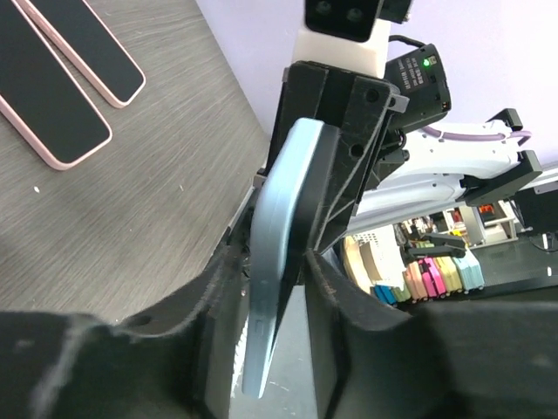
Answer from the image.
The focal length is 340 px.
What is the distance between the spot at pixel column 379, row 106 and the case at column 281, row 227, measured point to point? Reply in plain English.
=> They're about 11.9 cm apart.
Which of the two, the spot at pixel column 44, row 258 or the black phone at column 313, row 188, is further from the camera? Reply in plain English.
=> The farther one is the spot at pixel column 44, row 258.
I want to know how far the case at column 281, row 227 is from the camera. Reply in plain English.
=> 11.1 cm, roughly.
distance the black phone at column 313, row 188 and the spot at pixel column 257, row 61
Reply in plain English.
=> 67.3 cm
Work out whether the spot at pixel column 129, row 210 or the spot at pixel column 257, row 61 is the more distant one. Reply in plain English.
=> The spot at pixel column 257, row 61, by depth.
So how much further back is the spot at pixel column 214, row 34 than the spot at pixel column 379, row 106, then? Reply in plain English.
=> The gap is 49.3 cm.
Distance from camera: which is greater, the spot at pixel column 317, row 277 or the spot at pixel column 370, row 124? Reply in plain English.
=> The spot at pixel column 370, row 124, by depth.
